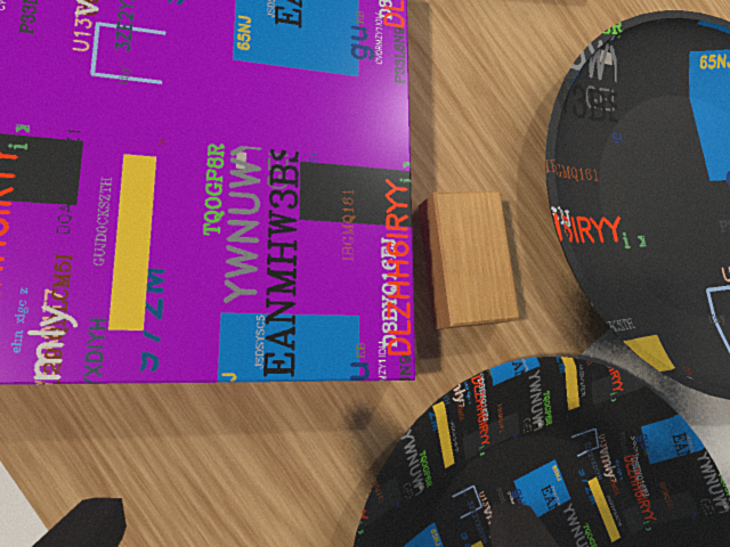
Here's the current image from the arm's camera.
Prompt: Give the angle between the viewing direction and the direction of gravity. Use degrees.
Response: 17

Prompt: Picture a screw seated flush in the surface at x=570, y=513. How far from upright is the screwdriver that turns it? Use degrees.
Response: 0

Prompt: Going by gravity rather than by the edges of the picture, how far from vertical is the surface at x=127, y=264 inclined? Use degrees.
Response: 90

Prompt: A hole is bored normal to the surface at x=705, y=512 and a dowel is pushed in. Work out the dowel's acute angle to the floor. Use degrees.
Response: 60

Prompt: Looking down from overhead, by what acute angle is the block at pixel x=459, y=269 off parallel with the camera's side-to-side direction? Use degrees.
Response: 84

